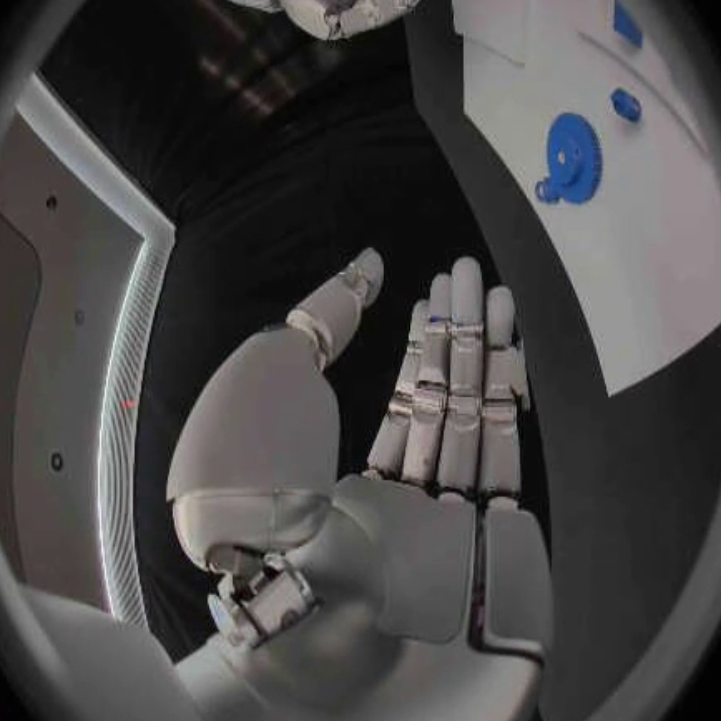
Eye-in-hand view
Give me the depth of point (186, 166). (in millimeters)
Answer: Estimated at 939 millimeters.
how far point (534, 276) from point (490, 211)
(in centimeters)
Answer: 11.1 centimeters or so.
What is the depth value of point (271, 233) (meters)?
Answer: Maybe 1.009 meters.
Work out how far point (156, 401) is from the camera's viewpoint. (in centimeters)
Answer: About 113.8 centimeters from the camera.
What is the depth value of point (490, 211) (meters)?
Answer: I'd estimate 0.279 meters.
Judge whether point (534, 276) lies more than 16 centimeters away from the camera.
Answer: yes
